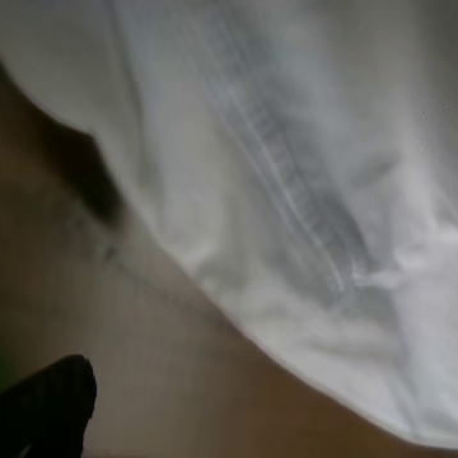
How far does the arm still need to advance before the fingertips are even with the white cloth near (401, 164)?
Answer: 3.8 centimeters
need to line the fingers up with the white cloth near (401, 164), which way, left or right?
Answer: right
